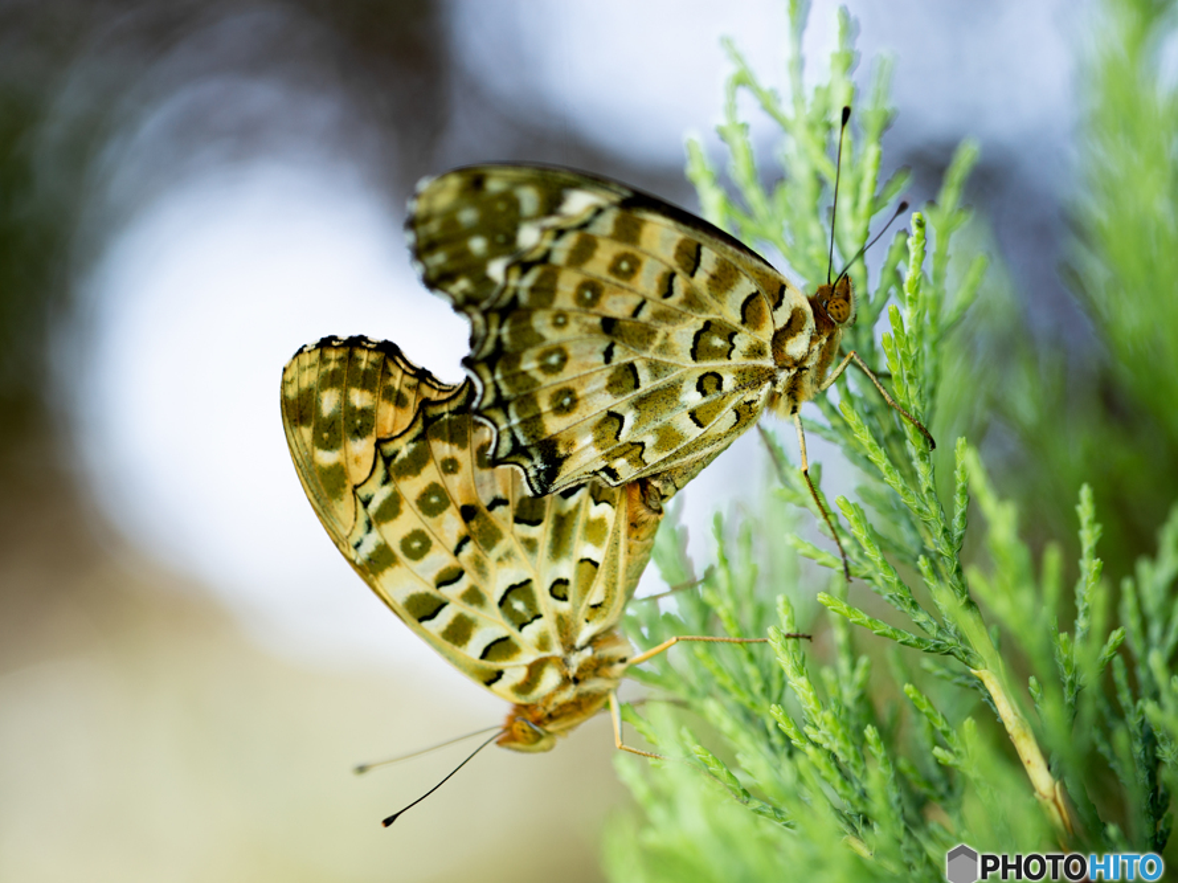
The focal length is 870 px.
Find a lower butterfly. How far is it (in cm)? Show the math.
Position in the image: (469, 535)
Opposite edges: (294, 356), (649, 755)
Size in the image = √((649 - 294)² + (755 - 356)²) = 534 px
Real size ≈ 4.7 cm
Depth = focal length · real size / size in the image = 870 · 4.7 / 534 = 7.7 cm
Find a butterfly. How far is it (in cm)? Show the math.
Position in the image: (618, 327)
Opposite edges: (407, 233), (932, 441)
Size in the image = √((932 - 407)² + (441 - 233)²) = 565 px
Real size ≈ 4.8 cm
Depth = focal length · real size / size in the image = 870 · 4.8 / 565 = 7.4 cm
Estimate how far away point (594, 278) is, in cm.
7.3
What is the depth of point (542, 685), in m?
0.076
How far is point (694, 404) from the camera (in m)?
0.076
